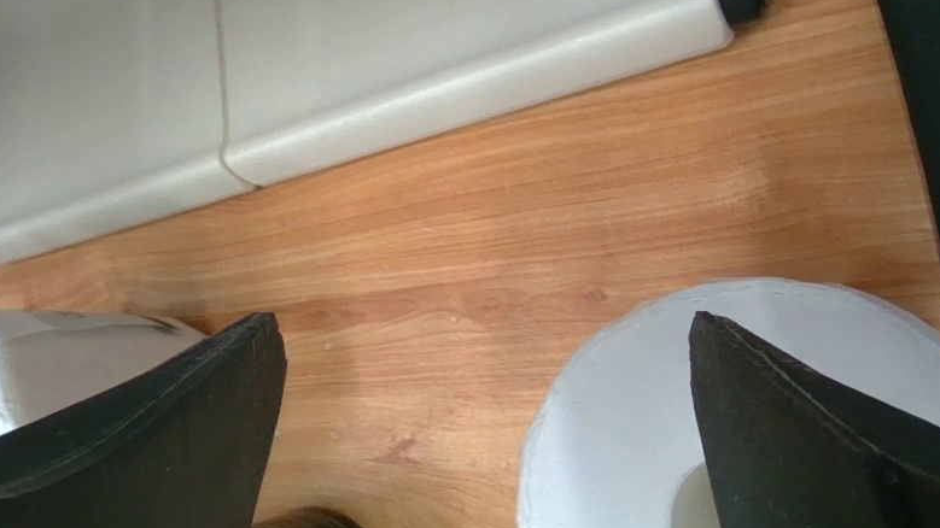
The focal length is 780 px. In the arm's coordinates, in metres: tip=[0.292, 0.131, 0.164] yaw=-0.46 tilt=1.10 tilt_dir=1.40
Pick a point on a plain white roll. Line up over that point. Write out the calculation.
Plain white roll: pixel (616, 482)
Where the gripper would land: (580, 334)
Gap right in the picture ≈ 0.007 m
Gap up in the picture ≈ -0.035 m
Picture right, in the arm's axes = (cos(yaw), sin(yaw)) = (cos(-0.46), sin(-0.46)) = (0.896, -0.444)
Picture up, in the arm's axes = (-sin(yaw), cos(yaw)) = (0.444, 0.896)
Move = gap right · picture right + gap up · picture up = 0.007 · (0.896, -0.444) + (-0.035) · (0.444, 0.896) = (-0.009, -0.034) m
Target = tip + move = (0.292, 0.131) + (-0.009, -0.034) = (0.283, 0.097) m
Distance to move = √((-0.009)² + (-0.034)²) = 0.035 m
Lined up already (within 0.02 m)? 0.035 ≥ 0.02, so no
